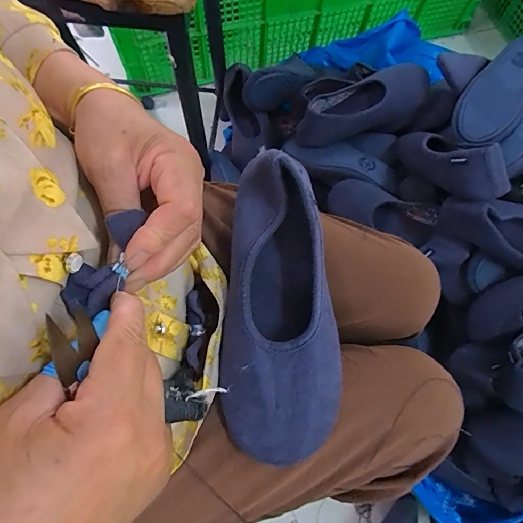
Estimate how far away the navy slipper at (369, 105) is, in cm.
71.6
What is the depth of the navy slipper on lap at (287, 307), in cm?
30.0
